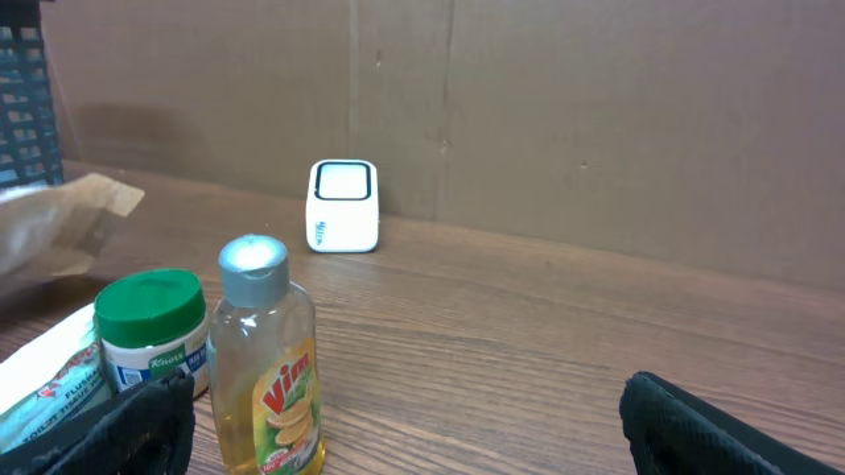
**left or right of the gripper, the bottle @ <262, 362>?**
Hmm, left.

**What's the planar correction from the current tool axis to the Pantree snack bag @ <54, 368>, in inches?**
It's 9.2 in left and 4.7 in down in the gripper's frame.

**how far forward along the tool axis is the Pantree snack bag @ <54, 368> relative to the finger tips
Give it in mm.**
Around 137 mm forward.

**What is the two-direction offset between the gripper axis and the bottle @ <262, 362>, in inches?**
Aligning the claw with the bottle @ <262, 362> in gripper coordinates takes 3.1 in left and 3.0 in down.

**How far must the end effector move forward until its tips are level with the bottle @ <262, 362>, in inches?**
The bottle @ <262, 362>: 3.8 in.

